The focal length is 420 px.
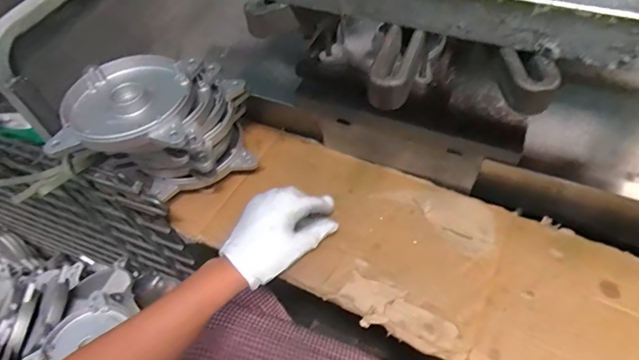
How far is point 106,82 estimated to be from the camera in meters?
0.505

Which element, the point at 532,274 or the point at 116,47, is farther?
the point at 116,47

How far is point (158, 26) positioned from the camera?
631 mm

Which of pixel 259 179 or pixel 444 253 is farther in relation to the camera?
pixel 259 179

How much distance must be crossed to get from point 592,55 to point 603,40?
0.013 metres

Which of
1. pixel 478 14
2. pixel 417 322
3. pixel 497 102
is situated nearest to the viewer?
pixel 478 14

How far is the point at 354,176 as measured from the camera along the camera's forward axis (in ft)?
1.868

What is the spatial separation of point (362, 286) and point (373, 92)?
9.78 inches

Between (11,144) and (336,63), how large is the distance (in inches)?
16.77

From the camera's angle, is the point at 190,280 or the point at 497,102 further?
the point at 497,102

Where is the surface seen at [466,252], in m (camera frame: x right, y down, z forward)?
(0.173, 0.085, 0.498)

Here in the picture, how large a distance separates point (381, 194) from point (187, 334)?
0.282 metres

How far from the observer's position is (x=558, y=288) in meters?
0.464

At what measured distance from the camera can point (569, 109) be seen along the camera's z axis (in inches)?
21.32

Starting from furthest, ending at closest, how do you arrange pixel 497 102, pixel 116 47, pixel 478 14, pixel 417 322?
pixel 116 47 → pixel 497 102 → pixel 417 322 → pixel 478 14

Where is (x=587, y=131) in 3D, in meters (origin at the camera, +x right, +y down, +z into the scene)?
(0.334, -0.060, 0.527)

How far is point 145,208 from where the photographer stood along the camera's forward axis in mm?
514

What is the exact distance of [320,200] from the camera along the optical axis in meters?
0.511

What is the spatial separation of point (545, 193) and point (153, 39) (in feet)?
1.932

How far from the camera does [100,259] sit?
0.874 metres

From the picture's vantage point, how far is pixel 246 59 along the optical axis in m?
0.641

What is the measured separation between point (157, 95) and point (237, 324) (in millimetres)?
351

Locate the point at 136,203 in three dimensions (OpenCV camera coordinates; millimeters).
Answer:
(-220, 28, 509)
